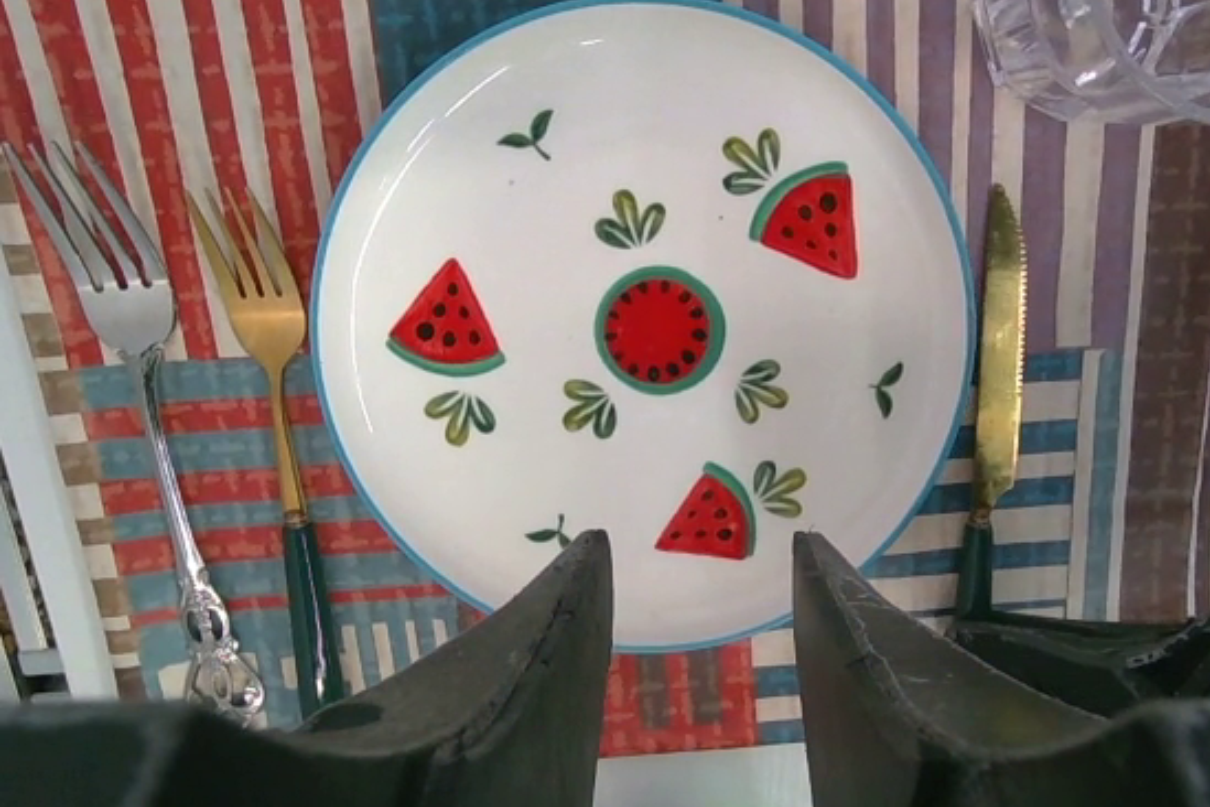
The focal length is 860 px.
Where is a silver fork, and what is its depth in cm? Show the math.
Pixel: (124, 294)
Endpoints: (65, 154), (253, 714)
Span in pixels = √((253 − 65)² + (714 − 154)²) = 591 px
True span ≈ 19.2 cm
Distance = focal length × true span ÷ span in pixels = 860 × 19.2 ÷ 591 = 27.9 cm
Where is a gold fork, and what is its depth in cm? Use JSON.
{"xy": [261, 300], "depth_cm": 27.0}
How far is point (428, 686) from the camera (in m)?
0.08
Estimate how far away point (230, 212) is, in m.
0.27
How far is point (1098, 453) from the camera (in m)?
0.31
